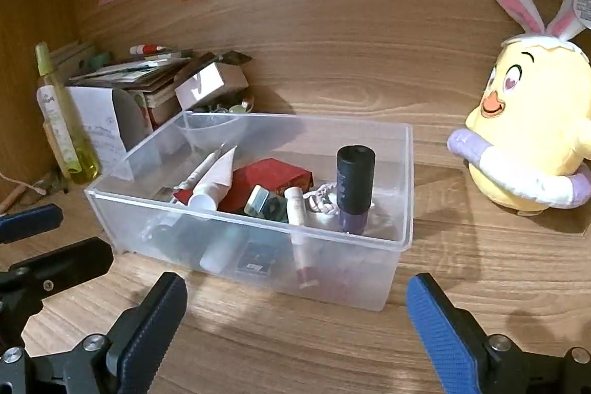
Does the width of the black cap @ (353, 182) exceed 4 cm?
no

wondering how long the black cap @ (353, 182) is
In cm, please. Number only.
4.9

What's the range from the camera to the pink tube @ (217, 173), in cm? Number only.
28.0

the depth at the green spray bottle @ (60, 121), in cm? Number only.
33.7

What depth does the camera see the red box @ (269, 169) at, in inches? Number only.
12.2

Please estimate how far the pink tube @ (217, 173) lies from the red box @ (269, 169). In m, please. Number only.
0.054

